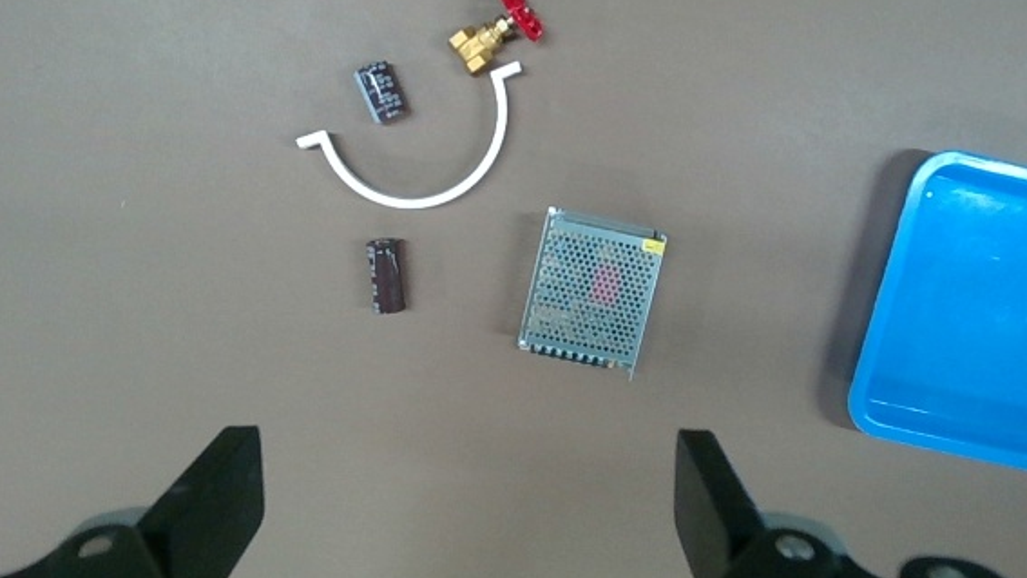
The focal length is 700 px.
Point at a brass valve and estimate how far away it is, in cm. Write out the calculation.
Location: (477, 44)
Edges: (457, 53), (529, 7)
Apparent size = √((529 - 457)² + (53 - 7)²) = 85 px
Actual size ≈ 7.0 cm
Depth = focal length × actual size / apparent size = 700 × 7.0 / 85 = 57.6 cm
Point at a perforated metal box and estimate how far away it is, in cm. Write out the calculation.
Location: (598, 265)
Edges: (534, 276), (650, 304)
Apparent size = √((650 - 534)² + (304 - 276)²) = 119 px
Actual size ≈ 10.1 cm
Depth = focal length × actual size / apparent size = 700 × 10.1 / 119 = 59.4 cm
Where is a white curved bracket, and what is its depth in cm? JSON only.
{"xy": [316, 140], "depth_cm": 58.8}
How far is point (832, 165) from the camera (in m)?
0.628
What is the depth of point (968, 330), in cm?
64.7
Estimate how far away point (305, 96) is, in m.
0.606
